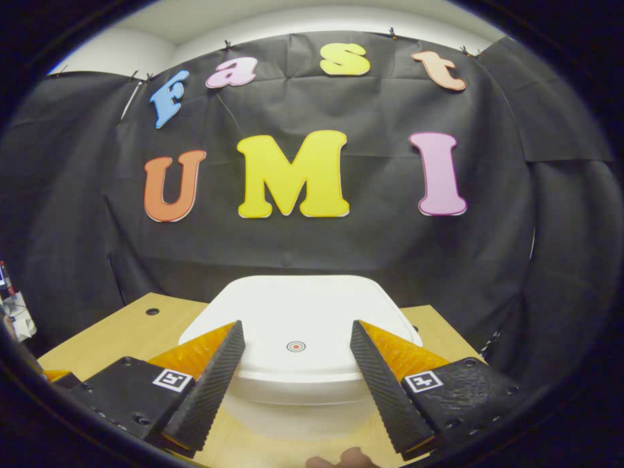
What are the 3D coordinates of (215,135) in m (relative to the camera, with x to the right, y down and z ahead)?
(-0.343, -0.405, 0.650)

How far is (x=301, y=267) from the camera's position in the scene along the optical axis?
0.67m

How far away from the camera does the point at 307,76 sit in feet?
1.93

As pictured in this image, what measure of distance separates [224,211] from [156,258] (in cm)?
39.1

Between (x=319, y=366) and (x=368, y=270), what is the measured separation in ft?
1.80

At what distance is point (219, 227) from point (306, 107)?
54.7 centimetres

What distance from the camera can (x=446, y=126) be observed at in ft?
1.74

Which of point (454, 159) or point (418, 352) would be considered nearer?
point (418, 352)

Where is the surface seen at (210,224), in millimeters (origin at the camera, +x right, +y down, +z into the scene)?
(-344, -39, 680)

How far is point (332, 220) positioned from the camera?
0.64 m

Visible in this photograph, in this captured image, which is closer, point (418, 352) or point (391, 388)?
point (391, 388)

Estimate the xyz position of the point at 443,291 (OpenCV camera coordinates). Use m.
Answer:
(0.467, 0.224, 0.637)

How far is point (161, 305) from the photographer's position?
63.6 cm

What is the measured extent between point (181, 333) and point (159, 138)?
853mm

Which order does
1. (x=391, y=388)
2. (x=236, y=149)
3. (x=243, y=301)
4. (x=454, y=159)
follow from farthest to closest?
1. (x=236, y=149)
2. (x=454, y=159)
3. (x=243, y=301)
4. (x=391, y=388)

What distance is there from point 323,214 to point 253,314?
48.9 cm

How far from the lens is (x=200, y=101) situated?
2.078ft

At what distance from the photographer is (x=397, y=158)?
0.59 metres

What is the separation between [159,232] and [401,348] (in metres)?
0.88

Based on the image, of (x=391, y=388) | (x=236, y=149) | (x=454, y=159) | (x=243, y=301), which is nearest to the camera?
(x=391, y=388)

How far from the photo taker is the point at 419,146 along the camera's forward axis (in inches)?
22.08

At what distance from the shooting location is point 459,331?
2.074ft

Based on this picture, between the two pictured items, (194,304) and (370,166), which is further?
(194,304)
